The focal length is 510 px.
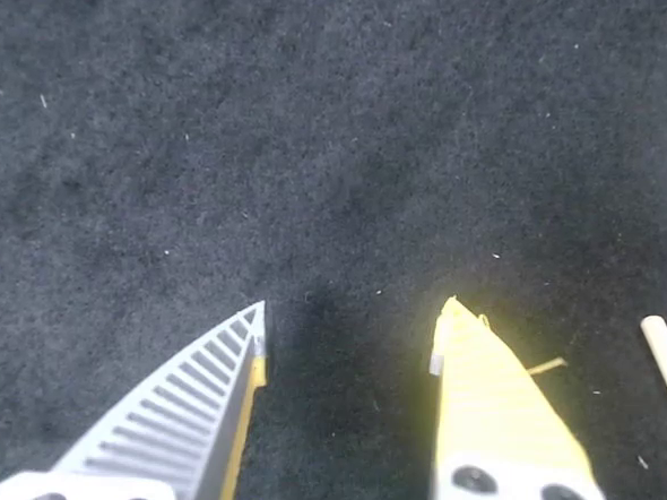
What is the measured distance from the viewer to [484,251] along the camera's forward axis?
14.3cm

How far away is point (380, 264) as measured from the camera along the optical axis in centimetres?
14.2

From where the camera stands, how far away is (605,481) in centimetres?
14.5

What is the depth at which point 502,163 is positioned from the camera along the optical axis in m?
0.144

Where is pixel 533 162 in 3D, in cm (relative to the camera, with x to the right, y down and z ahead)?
(5.5, -2.4, 14.4)

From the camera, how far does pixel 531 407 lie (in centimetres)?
9.2

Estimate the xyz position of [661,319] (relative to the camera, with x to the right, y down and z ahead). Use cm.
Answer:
(9.0, 1.9, 14.3)

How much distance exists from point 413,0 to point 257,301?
9.3 cm

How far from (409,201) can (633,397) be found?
0.270 feet

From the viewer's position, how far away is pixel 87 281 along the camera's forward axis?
13.8 cm

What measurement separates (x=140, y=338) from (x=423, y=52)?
0.361ft

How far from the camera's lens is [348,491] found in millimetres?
142

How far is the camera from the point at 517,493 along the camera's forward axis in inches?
2.92

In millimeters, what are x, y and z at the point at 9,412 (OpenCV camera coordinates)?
(-87, 44, 137)

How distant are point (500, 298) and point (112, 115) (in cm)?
11.7

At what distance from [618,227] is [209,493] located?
126 millimetres

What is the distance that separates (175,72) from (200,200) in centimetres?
3.5

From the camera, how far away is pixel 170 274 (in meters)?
0.139
